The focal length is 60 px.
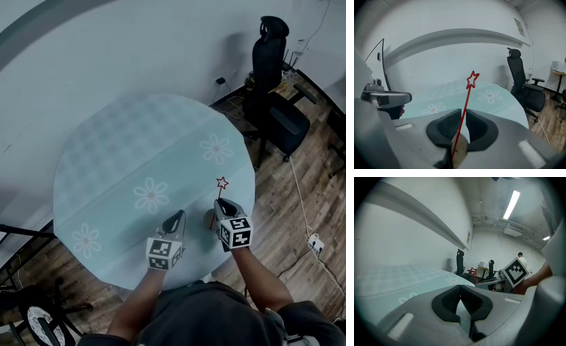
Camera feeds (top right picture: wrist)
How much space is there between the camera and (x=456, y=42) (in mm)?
719

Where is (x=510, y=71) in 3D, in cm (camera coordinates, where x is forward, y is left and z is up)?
(59.9, -72.3, 18.6)

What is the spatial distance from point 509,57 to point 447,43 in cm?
95.0

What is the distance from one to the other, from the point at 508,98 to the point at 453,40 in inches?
38.01

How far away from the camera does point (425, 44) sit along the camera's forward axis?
25.87 inches

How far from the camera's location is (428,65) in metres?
0.76

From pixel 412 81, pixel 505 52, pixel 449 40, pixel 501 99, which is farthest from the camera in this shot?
pixel 505 52

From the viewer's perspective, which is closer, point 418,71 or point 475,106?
point 475,106

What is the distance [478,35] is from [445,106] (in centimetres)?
113.6

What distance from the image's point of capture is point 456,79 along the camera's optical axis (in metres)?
0.89

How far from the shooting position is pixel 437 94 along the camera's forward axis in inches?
21.07

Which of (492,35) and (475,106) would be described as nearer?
(475,106)

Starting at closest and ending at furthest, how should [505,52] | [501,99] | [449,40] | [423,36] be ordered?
[501,99] < [423,36] < [449,40] < [505,52]

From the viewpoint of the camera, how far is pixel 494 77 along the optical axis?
3.253 ft

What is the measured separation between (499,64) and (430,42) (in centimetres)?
129.8

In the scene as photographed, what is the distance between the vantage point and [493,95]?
338 mm

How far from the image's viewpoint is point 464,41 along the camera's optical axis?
2.388ft

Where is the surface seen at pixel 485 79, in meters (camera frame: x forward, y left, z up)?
(0.973, -0.483, 0.084)

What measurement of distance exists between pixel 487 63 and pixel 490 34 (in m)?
0.56

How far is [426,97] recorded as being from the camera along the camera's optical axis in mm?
512

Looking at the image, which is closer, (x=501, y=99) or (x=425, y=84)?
(x=501, y=99)

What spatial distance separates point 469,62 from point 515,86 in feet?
2.72

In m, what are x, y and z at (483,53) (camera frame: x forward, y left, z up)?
(0.828, -0.403, 0.531)
